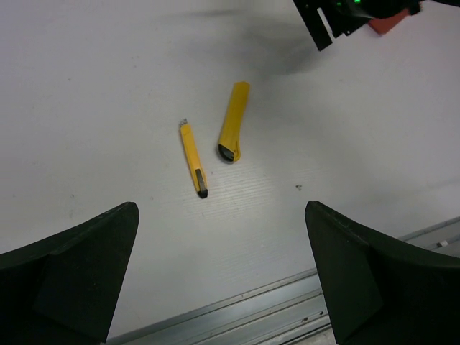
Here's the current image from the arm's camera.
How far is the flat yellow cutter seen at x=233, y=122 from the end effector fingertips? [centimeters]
26 cm.
